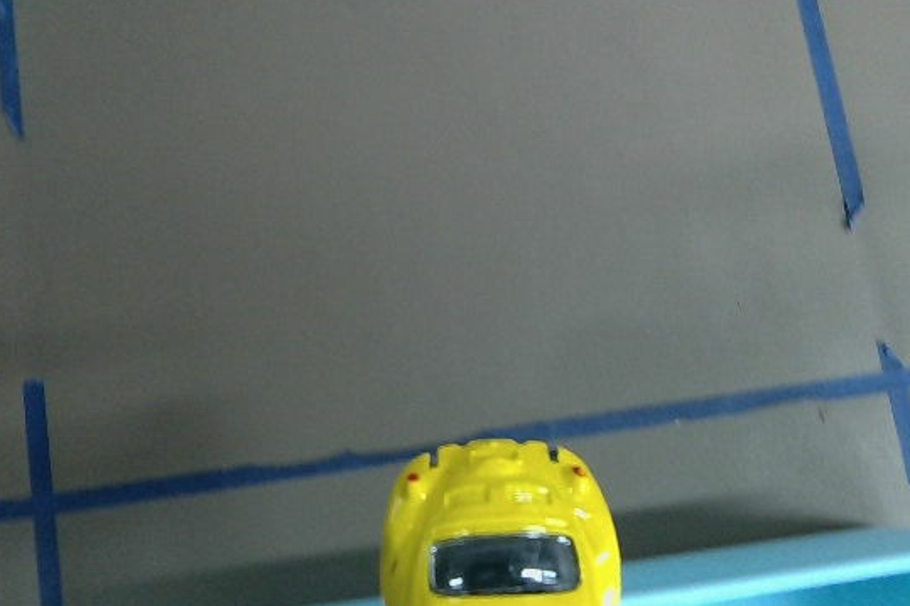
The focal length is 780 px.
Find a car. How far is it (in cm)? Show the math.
Location: (498, 541)
Endpoints: (382, 586), (620, 586)
Apparent size = 620 - 382 = 238 px
Actual size ≈ 4.2 cm
Distance from the camera = focal length · actual size / apparent size = 780 · 4.2 / 238 = 13.8 cm
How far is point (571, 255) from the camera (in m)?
0.37
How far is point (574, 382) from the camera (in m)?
0.36
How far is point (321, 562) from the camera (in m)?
0.35
